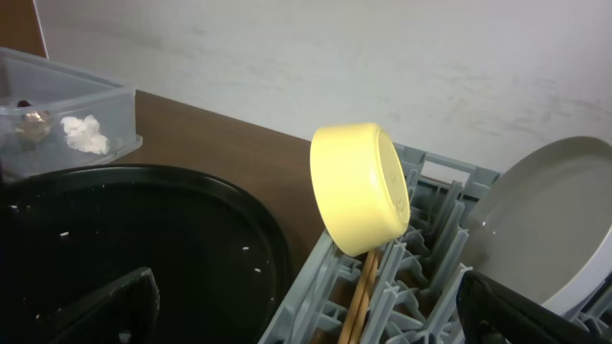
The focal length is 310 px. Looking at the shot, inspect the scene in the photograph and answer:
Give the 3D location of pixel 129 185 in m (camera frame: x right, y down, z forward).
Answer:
(-0.237, 0.020, 0.422)

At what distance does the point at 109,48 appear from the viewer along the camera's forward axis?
31.19 inches

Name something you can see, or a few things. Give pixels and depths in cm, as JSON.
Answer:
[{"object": "bowl", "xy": [359, 191], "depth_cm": 21.2}]

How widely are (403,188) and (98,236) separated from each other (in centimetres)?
32.0

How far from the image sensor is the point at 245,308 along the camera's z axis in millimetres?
284

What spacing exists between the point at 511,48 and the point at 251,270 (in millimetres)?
505

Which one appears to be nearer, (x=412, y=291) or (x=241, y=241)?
(x=412, y=291)

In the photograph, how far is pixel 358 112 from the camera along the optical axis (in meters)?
0.611

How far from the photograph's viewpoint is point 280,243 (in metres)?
0.348

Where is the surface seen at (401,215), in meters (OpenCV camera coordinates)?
(0.072, 0.033, 0.228)

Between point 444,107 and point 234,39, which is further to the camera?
point 234,39

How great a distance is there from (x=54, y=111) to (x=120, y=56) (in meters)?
0.504

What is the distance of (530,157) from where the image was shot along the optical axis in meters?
0.306

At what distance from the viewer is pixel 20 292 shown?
0.869 feet

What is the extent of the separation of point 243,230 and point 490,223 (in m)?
0.281

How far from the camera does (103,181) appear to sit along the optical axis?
413 millimetres

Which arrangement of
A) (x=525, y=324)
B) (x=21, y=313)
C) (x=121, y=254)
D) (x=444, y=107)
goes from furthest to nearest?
(x=444, y=107), (x=121, y=254), (x=21, y=313), (x=525, y=324)

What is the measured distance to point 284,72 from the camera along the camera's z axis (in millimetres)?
636
